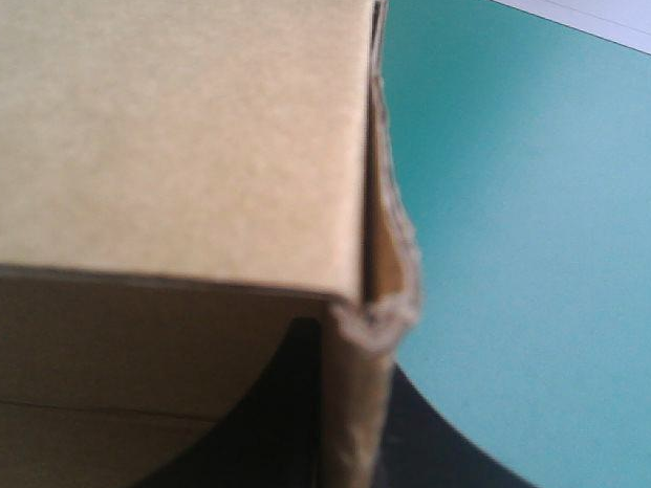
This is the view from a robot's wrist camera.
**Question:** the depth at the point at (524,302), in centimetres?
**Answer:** 27.2 centimetres

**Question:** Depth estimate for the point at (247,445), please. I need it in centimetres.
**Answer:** 7.2 centimetres

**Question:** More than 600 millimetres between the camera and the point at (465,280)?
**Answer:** No

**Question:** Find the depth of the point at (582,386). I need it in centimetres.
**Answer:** 24.7 centimetres

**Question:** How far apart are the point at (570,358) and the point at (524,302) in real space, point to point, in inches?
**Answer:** 1.3 inches

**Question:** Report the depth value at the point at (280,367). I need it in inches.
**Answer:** 3.8 inches

